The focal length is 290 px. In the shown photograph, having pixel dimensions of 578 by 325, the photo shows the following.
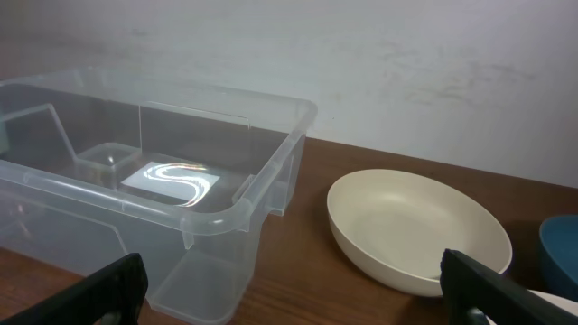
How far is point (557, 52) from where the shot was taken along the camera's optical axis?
45.8 cm

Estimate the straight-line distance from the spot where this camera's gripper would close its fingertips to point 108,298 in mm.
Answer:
51

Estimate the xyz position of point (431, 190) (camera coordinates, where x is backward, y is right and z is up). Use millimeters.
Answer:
(-417, 207, -41)

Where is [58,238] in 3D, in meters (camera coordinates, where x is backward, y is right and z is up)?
(-0.256, -0.201, -0.068)

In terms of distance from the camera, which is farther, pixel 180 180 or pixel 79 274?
pixel 180 180

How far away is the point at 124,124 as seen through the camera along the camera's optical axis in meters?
0.50

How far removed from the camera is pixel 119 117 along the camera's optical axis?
49.3 centimetres

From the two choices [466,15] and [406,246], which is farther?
[466,15]

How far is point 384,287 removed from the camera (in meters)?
0.31

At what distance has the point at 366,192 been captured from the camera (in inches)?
16.77

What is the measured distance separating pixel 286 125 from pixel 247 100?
0.07 meters

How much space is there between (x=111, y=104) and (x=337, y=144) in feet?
1.39

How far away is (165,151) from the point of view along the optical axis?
49.5 cm

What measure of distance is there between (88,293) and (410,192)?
0.43 m

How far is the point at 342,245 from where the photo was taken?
31.5cm

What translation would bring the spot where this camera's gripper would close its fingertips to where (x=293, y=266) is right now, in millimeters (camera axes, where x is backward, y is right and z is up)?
(-226, 8, -81)

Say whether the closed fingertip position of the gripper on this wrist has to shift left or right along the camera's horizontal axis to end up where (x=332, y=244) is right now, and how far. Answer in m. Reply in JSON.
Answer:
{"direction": "right", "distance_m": 0.057}

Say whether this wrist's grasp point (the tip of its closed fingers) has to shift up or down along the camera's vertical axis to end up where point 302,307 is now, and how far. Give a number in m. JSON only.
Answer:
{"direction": "down", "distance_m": 0.105}

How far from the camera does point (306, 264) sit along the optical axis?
32.5 cm

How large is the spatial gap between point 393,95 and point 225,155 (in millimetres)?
334

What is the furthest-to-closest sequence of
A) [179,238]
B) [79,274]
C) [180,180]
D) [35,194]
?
[180,180] > [79,274] > [35,194] > [179,238]

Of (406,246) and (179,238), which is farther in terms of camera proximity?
(406,246)

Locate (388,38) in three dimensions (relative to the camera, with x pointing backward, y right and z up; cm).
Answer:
(-51.4, 18.1, 21.7)

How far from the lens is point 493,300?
0.222 feet

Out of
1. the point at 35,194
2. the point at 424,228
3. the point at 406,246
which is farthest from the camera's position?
the point at 424,228

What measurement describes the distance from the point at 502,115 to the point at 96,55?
88.0cm

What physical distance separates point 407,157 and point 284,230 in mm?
346
